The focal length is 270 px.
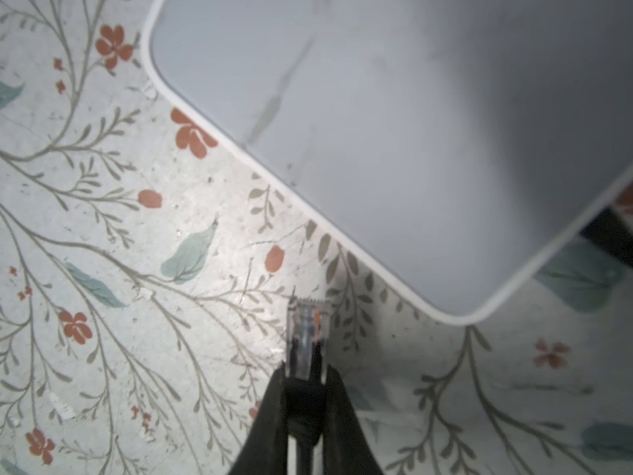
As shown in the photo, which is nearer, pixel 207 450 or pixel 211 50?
pixel 211 50

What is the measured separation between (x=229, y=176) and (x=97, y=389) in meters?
0.111

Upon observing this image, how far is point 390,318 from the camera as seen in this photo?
92mm

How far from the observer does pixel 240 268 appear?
0.311 feet

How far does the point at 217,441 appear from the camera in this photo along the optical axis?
0.114 meters

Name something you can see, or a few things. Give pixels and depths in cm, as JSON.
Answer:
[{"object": "white switch", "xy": [414, 143], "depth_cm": 5.8}]

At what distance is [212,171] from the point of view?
0.289ft

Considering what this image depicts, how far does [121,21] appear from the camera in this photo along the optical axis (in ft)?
0.266

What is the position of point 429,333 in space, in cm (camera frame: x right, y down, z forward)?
(3.7, 3.0, 9.1)

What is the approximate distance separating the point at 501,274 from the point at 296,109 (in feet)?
0.191

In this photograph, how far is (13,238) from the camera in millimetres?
105

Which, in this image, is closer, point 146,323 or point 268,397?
point 268,397

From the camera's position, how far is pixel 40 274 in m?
0.107

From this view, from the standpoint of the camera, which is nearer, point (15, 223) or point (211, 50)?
point (211, 50)

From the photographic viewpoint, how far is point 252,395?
0.349 feet

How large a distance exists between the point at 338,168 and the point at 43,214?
0.119 metres

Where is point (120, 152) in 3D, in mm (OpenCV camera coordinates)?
(-69, -28, 91)

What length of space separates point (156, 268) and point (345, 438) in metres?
0.083
